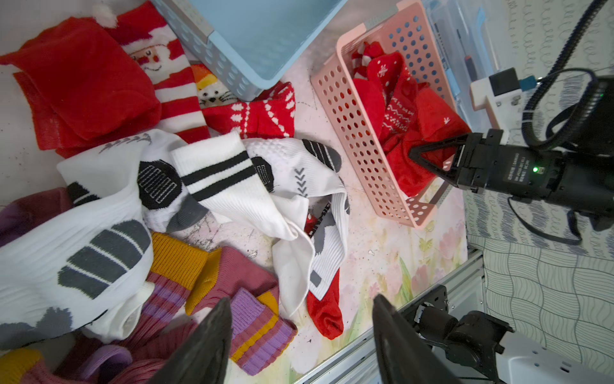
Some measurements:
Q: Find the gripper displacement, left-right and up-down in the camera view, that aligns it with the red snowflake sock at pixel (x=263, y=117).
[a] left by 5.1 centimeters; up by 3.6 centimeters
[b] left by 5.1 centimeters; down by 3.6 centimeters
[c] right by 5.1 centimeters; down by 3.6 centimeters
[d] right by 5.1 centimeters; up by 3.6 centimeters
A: a
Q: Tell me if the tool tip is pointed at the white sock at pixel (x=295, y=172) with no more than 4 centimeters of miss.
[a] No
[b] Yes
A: b
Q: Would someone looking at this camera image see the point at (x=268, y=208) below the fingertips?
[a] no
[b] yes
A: a
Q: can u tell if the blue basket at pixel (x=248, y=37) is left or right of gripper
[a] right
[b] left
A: b
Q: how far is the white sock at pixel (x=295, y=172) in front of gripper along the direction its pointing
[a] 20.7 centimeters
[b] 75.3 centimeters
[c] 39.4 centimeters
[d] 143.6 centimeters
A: a
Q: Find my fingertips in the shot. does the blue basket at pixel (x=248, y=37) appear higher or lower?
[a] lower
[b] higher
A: b
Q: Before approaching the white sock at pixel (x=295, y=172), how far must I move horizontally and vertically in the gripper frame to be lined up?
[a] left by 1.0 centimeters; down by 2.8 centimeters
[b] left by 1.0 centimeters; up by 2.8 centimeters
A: a
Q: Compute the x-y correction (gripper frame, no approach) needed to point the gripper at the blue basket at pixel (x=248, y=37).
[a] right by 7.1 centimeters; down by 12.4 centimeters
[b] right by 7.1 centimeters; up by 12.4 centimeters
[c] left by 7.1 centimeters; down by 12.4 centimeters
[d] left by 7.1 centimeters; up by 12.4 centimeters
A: d
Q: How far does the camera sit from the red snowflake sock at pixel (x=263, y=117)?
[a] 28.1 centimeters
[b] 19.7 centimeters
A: a
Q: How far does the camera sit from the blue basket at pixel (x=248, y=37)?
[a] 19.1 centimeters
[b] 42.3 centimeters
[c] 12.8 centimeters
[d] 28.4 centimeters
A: d
